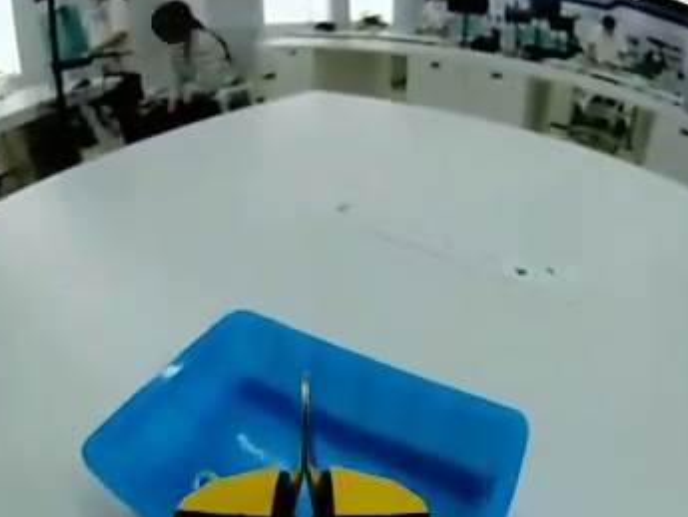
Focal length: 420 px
Q: distance from camera to the blue container at pixel [198, 424]?
A. 20.8 cm
B. 9.8 cm
A: A.
Q: farther from camera: pixel [537, 116] or pixel [296, 254]?
A. pixel [537, 116]
B. pixel [296, 254]
A: A.
Q: Which one's further back, pixel [228, 280] or pixel [288, 434]?
A. pixel [228, 280]
B. pixel [288, 434]
A: A.
